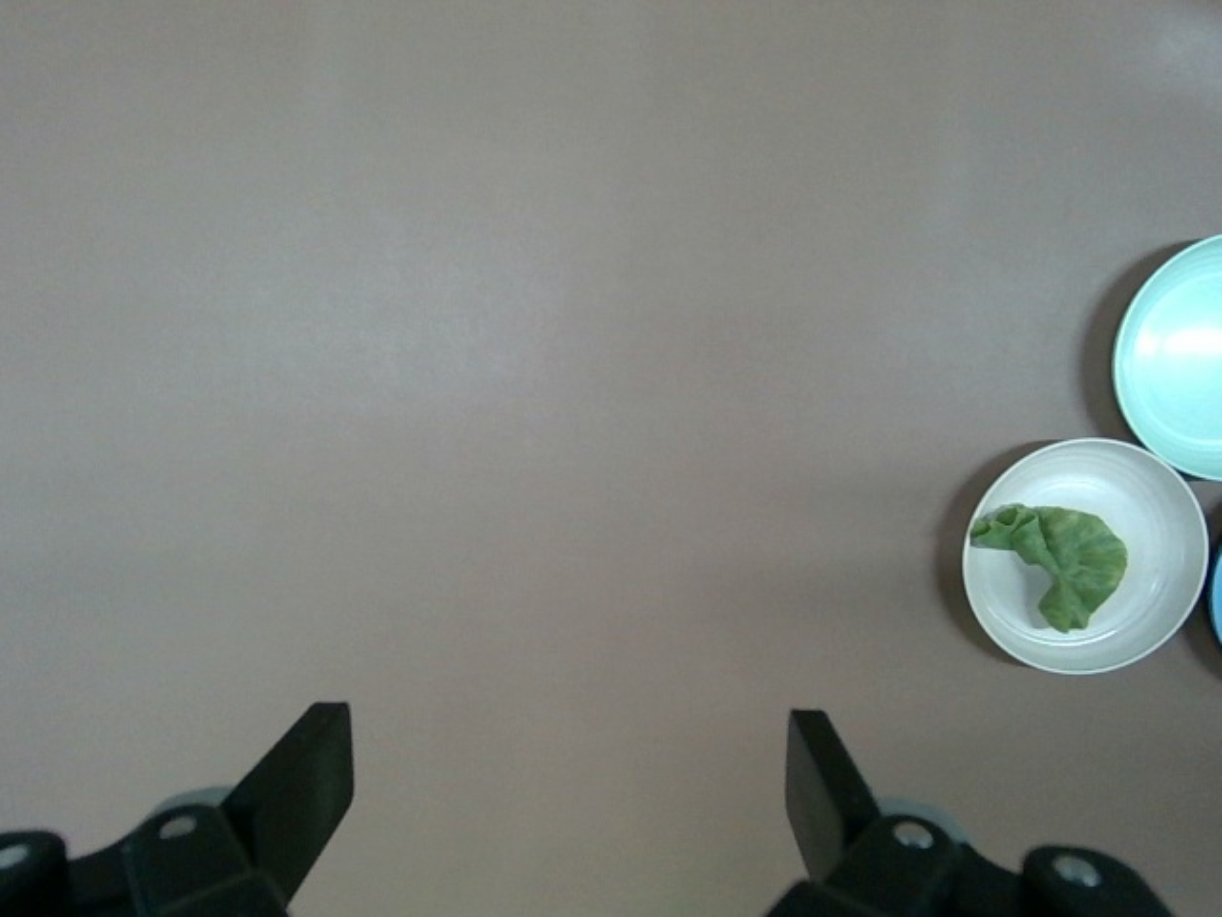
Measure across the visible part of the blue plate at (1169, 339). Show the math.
True size ~ 15.9 cm
Opposite edges: (1167, 262), (1167, 461)
Size in pixels = 461 - 262 = 199 px
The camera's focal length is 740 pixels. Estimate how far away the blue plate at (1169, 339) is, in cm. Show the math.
Distance from the camera = focal length * true size / size in pixels = 740 * 15.9 / 199 = 59.1 cm
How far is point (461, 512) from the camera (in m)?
0.644
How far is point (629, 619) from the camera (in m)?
0.649
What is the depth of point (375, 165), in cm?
61.4
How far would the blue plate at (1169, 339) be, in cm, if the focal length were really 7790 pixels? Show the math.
Distance from the camera = focal length * true size / size in pixels = 7790 * 15.9 / 199 = 622.4 cm
